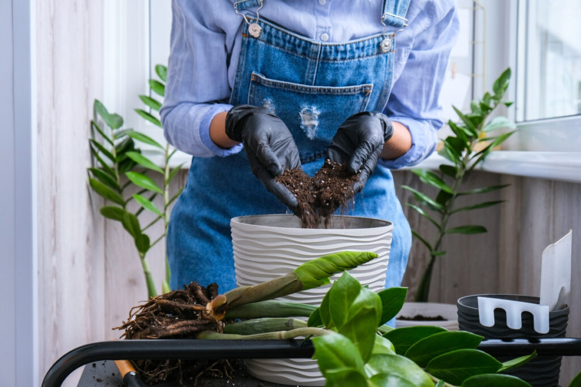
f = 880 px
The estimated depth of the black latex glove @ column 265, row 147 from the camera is 4.0 feet.
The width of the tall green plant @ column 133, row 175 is 0.7 feet.
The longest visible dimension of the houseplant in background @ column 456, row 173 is 2.0 feet.
